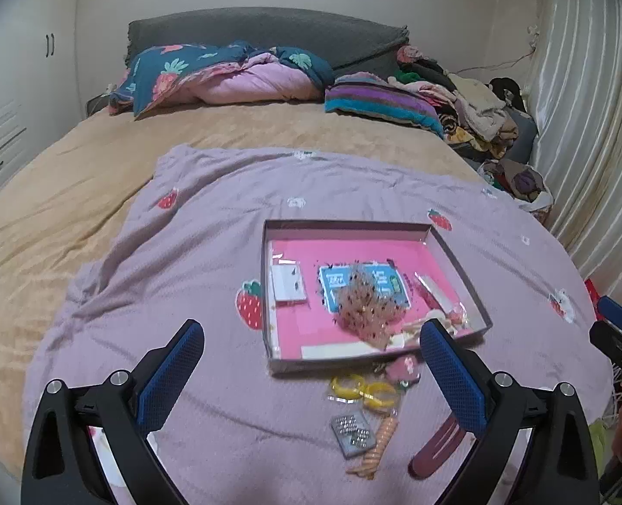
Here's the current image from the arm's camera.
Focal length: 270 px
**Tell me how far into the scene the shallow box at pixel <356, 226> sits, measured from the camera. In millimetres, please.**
Looks like 441 millimetres.

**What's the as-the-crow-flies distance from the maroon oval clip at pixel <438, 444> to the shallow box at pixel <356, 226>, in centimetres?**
About 34.7 centimetres apart.

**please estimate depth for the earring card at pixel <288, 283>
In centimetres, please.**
35.3 centimetres.

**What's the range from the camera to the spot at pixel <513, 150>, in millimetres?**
Its depth is about 1426 millimetres.

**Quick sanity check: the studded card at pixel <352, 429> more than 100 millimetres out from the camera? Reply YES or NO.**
YES

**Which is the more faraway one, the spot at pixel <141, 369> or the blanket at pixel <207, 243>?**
The farther one is the blanket at pixel <207, 243>.

